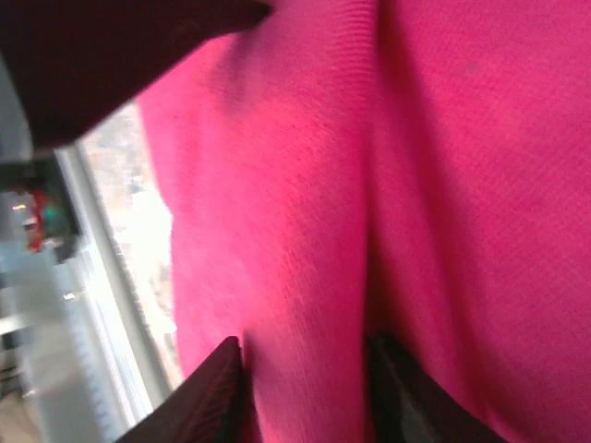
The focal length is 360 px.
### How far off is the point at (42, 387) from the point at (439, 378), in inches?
Approximately 25.0in

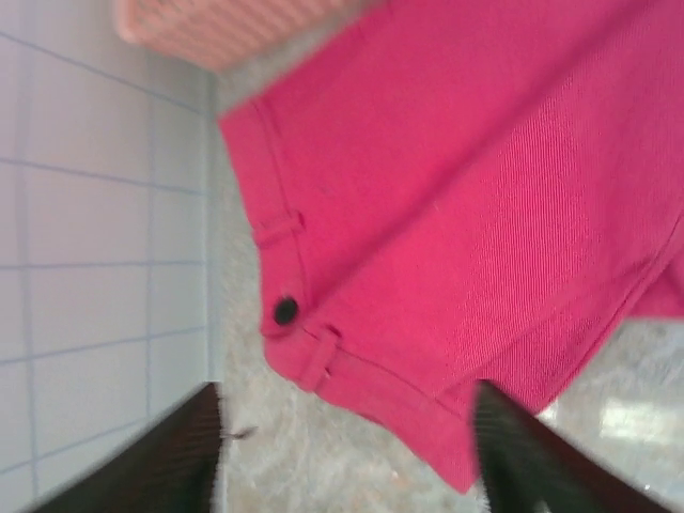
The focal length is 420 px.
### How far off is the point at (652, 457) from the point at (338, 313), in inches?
Approximately 7.4in

